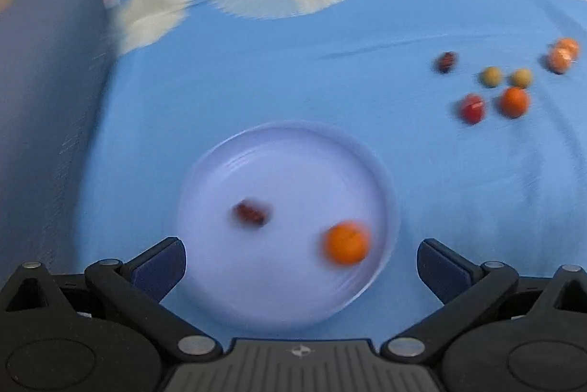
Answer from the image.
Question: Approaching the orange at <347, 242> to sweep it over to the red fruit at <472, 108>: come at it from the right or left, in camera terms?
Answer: left

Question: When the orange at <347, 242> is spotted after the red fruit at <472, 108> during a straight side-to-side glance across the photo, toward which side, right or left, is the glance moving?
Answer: left

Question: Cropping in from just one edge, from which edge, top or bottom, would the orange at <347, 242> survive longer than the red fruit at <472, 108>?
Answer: top

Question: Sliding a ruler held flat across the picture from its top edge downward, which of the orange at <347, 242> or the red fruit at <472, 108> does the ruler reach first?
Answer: the red fruit

